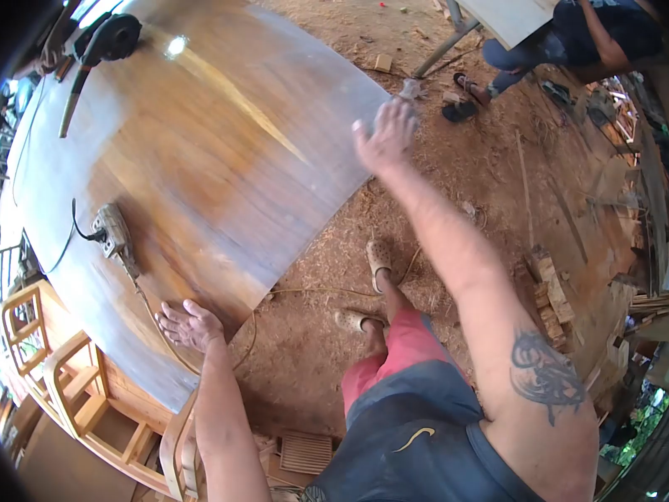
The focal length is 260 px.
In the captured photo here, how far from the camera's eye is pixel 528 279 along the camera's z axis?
1298mm

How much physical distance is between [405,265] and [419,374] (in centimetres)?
85.5

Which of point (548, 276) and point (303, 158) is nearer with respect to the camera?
point (303, 158)

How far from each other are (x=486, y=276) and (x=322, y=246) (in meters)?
1.037

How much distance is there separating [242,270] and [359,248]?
83.5 centimetres

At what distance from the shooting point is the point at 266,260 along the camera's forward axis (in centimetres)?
51.1

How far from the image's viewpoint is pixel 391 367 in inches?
25.49

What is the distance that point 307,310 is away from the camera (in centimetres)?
133.8

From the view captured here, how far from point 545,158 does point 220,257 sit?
211.1cm

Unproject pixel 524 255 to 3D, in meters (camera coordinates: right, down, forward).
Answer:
(1.306, 0.014, 1.423)

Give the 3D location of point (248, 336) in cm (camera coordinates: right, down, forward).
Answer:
(-48.5, 46.9, 133.0)

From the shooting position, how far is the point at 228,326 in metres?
0.526

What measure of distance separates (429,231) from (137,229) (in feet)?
2.015

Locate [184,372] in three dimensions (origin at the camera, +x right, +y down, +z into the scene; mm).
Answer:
(-394, 305, 529)

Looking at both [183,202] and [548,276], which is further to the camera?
[548,276]

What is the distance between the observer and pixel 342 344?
1.385m

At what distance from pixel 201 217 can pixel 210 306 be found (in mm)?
194

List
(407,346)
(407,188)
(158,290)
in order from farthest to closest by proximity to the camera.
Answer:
(407,346), (158,290), (407,188)

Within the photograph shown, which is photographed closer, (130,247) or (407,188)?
(407,188)

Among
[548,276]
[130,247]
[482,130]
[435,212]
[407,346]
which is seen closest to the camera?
[435,212]

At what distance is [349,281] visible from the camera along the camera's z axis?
4.315 feet

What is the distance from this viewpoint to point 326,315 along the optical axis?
134.0cm

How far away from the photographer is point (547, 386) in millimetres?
136
